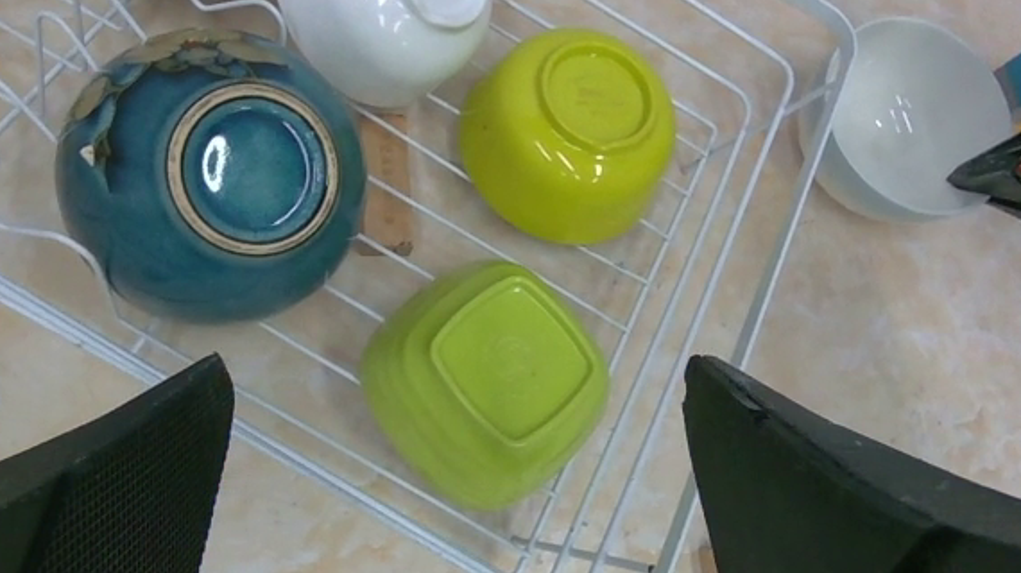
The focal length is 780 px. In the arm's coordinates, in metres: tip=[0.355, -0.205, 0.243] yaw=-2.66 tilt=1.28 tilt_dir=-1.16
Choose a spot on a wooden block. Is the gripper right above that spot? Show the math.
Wooden block: at (386, 205)
Spot straight below the gripper: (342, 506)
Gap right in the image ≈ 0.011 m
Gap up in the image ≈ 0.144 m
Image right, in the arm's axes = (cos(yaw), sin(yaw)) = (cos(-2.66), sin(-2.66)) = (-0.886, -0.463)
Image up, in the arm's axes = (-sin(yaw), cos(yaw)) = (0.463, -0.886)
Move = gap right × image right + gap up × image up = 0.011 × (-0.886, -0.463) + 0.144 × (0.463, -0.886) = (0.057, -0.133) m
New position = tip + move = (0.355, -0.205) + (0.057, -0.133) = (0.412, -0.338) m
Distance to move = √(0.057² + (-0.133)²) = 0.145 m
Lined up (within 0.02 m)? 0.145 ≥ 0.02, so no
